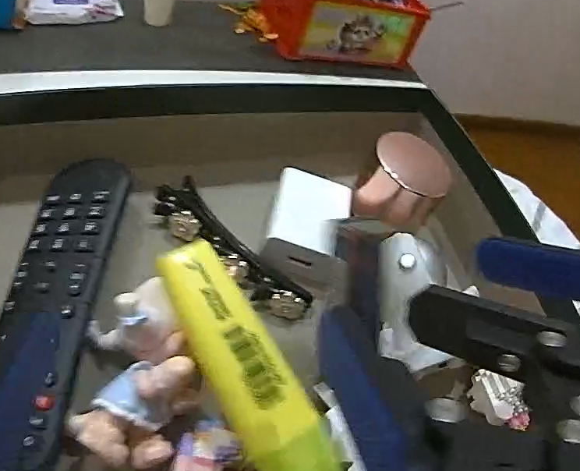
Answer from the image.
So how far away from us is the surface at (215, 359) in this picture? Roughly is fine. Approximately 146 mm.
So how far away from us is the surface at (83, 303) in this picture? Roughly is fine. Approximately 170 mm.
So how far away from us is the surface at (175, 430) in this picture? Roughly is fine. Approximately 170 mm.
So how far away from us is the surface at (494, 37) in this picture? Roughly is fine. Approximately 1413 mm.
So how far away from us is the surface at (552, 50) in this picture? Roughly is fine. Approximately 1555 mm.
